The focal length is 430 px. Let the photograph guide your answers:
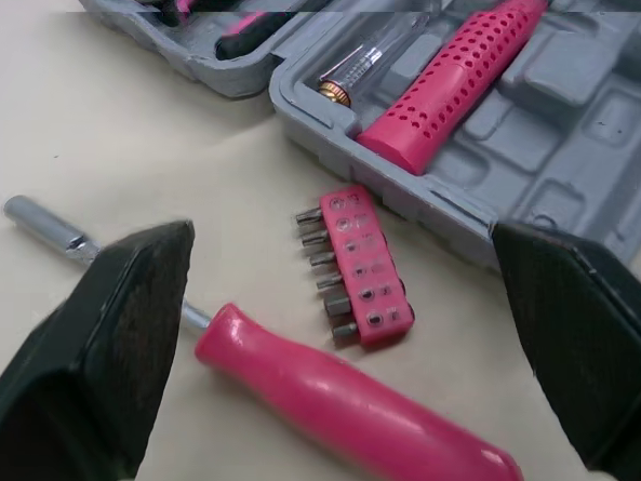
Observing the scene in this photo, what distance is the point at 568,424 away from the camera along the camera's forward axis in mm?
70

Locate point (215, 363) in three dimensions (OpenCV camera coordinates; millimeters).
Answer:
(-30, 36, 123)

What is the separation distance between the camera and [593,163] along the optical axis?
0.150m

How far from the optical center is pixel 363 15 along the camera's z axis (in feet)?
0.546

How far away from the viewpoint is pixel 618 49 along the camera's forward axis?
0.171 metres

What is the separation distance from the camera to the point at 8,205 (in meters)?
0.166

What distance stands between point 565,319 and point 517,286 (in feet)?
0.058

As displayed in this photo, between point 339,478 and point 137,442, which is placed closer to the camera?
point 137,442

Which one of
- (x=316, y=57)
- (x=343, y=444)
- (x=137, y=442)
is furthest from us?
(x=316, y=57)

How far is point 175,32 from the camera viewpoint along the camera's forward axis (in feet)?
0.643

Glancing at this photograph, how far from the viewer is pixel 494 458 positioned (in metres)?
0.106

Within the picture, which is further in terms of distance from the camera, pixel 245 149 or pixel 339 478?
pixel 245 149

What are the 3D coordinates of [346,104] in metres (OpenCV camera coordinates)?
(0.010, -0.051, 0.158)

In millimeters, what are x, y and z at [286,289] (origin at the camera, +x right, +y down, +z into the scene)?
(-12, 17, 146)

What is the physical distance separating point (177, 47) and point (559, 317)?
6.66 inches

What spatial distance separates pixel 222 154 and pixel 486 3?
126mm

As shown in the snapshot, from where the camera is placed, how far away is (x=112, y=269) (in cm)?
6.6

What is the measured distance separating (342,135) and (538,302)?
85 millimetres

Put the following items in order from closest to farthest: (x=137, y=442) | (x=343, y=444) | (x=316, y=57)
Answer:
(x=137, y=442), (x=343, y=444), (x=316, y=57)

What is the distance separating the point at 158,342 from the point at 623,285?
76 millimetres

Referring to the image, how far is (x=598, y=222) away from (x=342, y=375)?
3.86 inches

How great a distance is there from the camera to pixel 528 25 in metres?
0.167

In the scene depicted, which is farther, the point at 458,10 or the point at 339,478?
the point at 458,10
